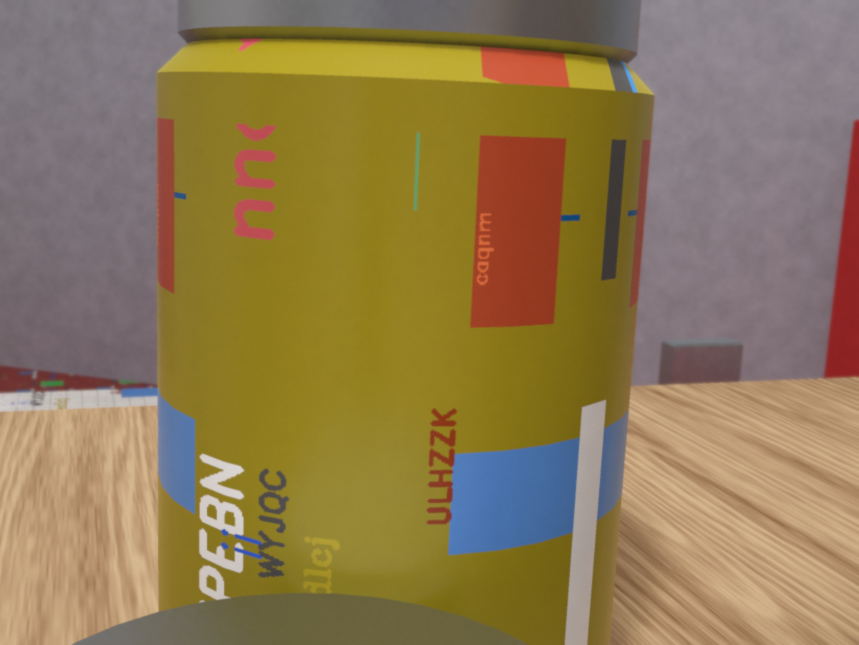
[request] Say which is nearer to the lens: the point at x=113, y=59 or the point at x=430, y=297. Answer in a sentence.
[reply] Measured from the camera, the closer of the point at x=113, y=59 and the point at x=430, y=297 is the point at x=430, y=297.
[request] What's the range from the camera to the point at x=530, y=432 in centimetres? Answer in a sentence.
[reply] The depth of the point at x=530, y=432 is 17.1 cm.
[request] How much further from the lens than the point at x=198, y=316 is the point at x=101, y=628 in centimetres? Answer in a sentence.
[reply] The front-to-back separation from the point at x=198, y=316 back to the point at x=101, y=628 is 4.9 cm.
